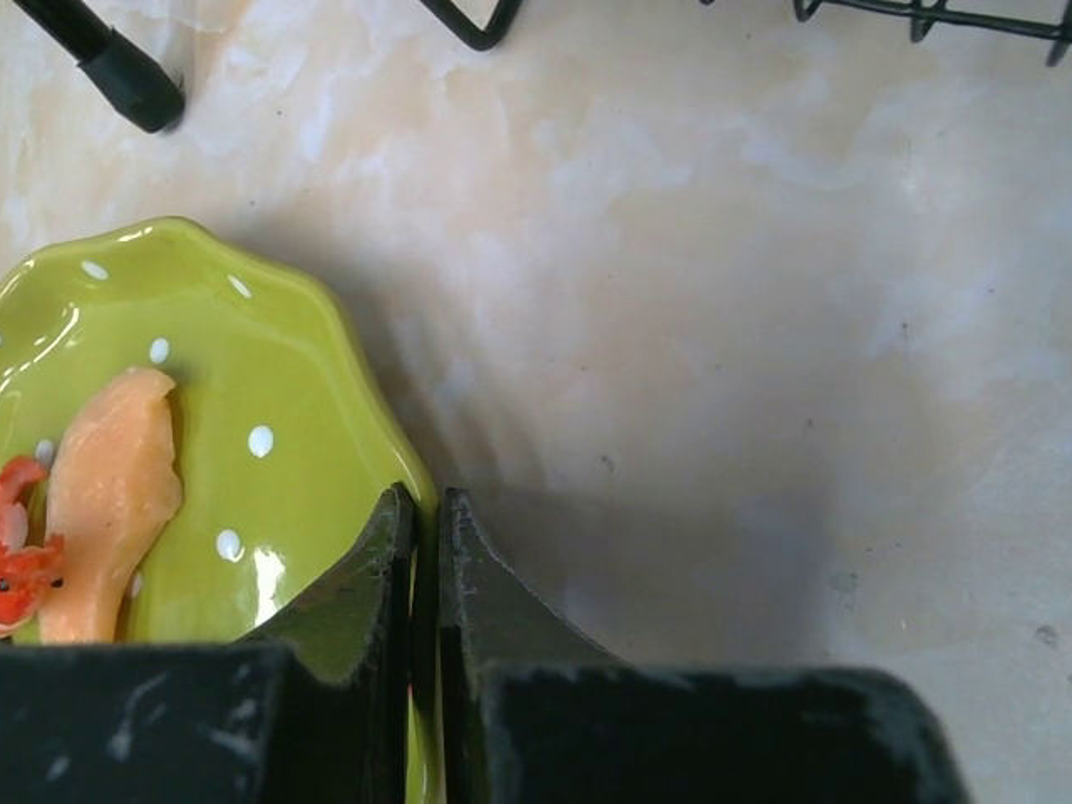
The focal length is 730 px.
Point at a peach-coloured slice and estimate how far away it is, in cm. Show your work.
Pixel: (114, 484)
Endpoints: (48, 502), (177, 510)
Apparent span = √((177 − 48)² + (510 − 502)²) = 129 px
True span ≈ 3.3 cm
Distance = focal length × true span / apparent span = 730 × 3.3 / 129 = 18.7 cm
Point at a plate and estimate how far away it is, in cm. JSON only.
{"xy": [148, 293], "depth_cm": 19.6}
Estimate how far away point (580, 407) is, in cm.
14.2
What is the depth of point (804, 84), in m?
0.124
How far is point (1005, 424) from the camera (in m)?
0.105
